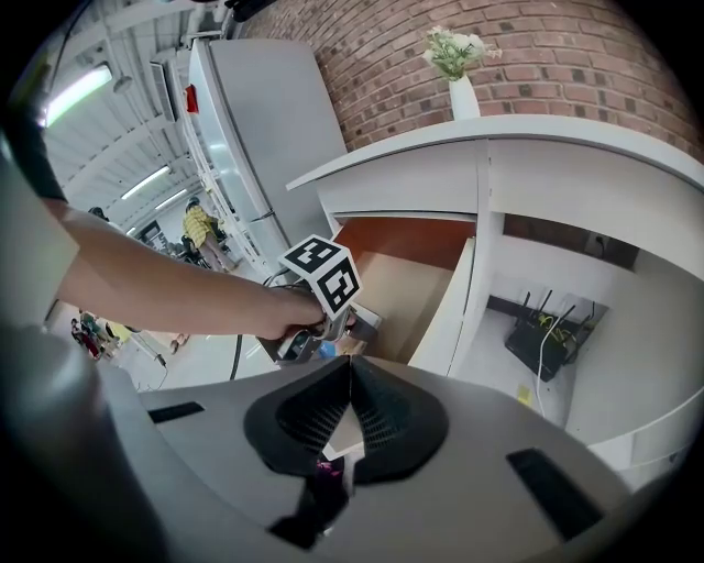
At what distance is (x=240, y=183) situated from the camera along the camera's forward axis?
20.37 inches

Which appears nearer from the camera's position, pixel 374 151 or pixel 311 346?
pixel 374 151

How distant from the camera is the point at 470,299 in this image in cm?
23.1

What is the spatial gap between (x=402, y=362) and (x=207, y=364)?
7.152 ft

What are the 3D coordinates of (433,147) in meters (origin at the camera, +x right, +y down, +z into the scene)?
(0.086, -0.139, 0.140)

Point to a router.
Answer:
[547, 335]

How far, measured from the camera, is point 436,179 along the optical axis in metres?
0.164

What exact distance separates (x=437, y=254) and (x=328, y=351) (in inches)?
11.30

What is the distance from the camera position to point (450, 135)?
87 mm

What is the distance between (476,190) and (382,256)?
0.926 feet

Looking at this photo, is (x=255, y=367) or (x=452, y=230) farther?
(x=255, y=367)

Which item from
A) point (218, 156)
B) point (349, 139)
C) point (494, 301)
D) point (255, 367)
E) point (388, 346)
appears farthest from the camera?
point (255, 367)

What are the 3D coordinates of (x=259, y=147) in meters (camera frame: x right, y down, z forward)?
(-0.352, -0.493, 0.482)

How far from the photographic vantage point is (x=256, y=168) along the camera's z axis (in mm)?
504

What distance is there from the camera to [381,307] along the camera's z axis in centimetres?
34.4

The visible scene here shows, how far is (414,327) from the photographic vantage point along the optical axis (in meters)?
0.284

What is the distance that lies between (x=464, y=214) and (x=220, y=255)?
361.6cm

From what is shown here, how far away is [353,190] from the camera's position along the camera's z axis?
0.887 feet
